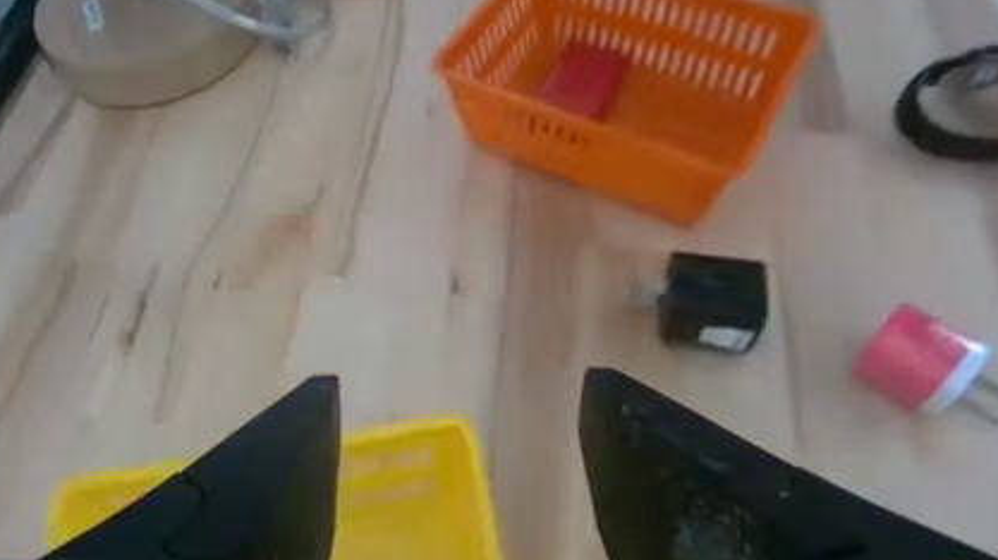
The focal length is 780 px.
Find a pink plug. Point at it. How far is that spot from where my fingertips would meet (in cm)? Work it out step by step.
Where the fingertips would meet: pixel (469, 409), depth ~ 11.0 cm
Pink plug: pixel (922, 362), depth ~ 29.4 cm
Forward = object depth - fingertip depth = 29.4 - 11.0 = 18.4 cm
Right of the fingertips ~ 19.1 cm
Down from the fingertips ~ 1.5 cm
Total distance = sqrt(forward**2 + right**2 + down**2) = sqrt(18.4**2 + 19.1**2 + 1.5**2) = 26.6 cm
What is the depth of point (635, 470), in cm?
8.7
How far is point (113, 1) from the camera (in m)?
0.48
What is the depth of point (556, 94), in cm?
41.1
